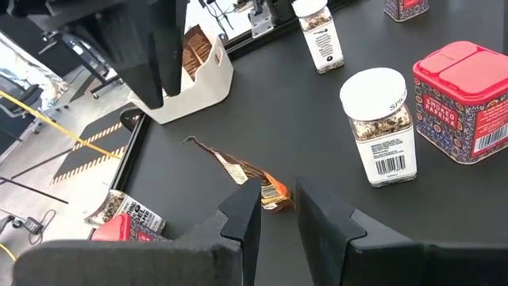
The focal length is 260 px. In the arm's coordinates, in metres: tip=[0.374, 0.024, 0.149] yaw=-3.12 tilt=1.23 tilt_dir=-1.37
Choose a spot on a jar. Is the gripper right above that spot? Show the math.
Jar: at (375, 90)
Where the gripper would land: below the picture
Error right in the picture ~ 0.064 m
Error up in the picture ~ 0.097 m
Picture right, in the arm's axes = (cos(yaw), sin(yaw)) = (cos(-3.12), sin(-3.12)) = (-1.000, -0.022)
Picture up, in the arm's axes = (-sin(yaw), cos(yaw)) = (0.022, -1.000)
Move = error right * picture right + error up * picture up = 0.064 * (-1.000, -0.022) + 0.097 * (0.022, -1.000) = (-0.062, -0.098) m
Goal = tip + move = (0.374, 0.024) + (-0.062, -0.098) = (0.312, -0.074) m
Length of the move = sqrt((-0.062)**2 + (-0.098)**2) = 0.116 m
Lined up (within 0.02 m)? 0.116 >= 0.02, so no
